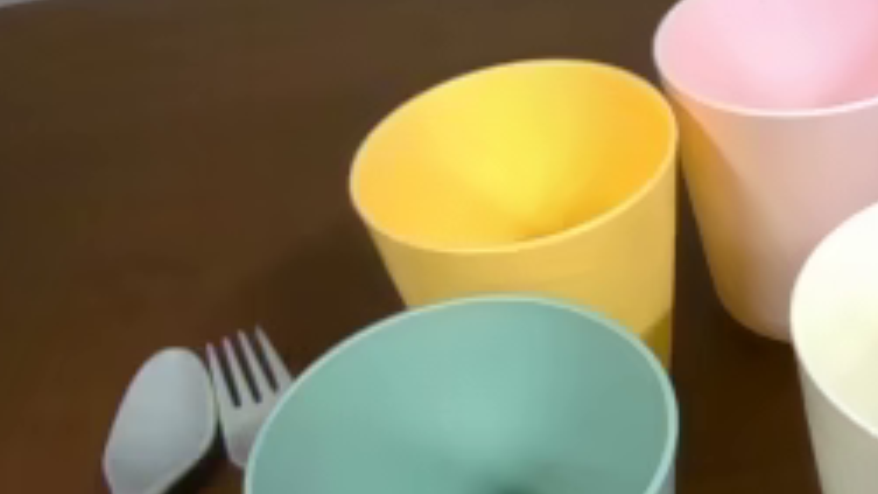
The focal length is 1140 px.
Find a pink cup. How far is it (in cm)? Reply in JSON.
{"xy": [809, 47], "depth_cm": 31.0}
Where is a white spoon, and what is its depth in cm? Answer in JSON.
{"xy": [166, 418], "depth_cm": 33.2}
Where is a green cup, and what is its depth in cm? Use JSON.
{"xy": [459, 467], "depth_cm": 25.1}
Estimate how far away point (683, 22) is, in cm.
28.8
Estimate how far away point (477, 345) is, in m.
0.229
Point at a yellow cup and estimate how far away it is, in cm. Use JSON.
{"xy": [515, 166], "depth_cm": 29.9}
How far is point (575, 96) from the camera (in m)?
0.283
